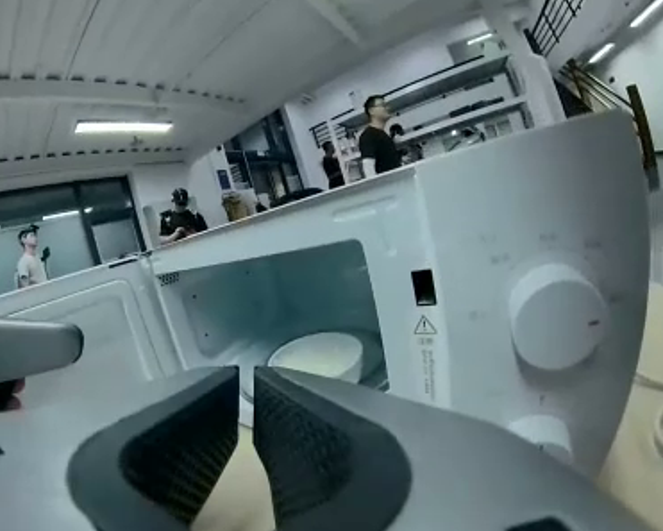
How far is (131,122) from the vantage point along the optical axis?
7.267 ft

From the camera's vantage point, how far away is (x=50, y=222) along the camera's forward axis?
2783 mm

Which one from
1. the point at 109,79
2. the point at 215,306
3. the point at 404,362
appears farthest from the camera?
the point at 109,79

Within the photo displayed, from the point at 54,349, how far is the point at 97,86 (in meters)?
3.21

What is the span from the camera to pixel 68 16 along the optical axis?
0.85 meters

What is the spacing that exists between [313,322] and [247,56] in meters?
3.31

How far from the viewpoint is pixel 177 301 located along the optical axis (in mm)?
349

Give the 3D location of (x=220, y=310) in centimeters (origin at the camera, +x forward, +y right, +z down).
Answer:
(43.1, -18.2, 7.9)

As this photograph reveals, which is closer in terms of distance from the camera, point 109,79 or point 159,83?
point 109,79

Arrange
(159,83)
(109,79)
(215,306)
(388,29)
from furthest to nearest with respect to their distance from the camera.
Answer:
(388,29)
(159,83)
(109,79)
(215,306)

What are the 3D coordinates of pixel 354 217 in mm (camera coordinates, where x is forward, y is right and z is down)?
(176, 15, -30)

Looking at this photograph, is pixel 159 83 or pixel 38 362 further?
pixel 159 83

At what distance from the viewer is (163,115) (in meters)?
2.92

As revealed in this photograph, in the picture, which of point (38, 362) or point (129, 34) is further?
point (129, 34)

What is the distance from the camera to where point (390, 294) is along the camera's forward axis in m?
0.18

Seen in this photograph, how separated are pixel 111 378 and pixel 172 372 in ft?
0.29

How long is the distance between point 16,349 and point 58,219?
506.3cm

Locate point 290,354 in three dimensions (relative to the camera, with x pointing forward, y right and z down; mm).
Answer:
(308, -44, 103)

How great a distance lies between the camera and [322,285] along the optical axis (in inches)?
20.55

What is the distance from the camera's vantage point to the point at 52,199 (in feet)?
9.16

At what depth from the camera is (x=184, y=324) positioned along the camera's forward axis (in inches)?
14.06

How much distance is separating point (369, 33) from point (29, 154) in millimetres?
4924

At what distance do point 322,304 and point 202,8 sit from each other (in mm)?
2635
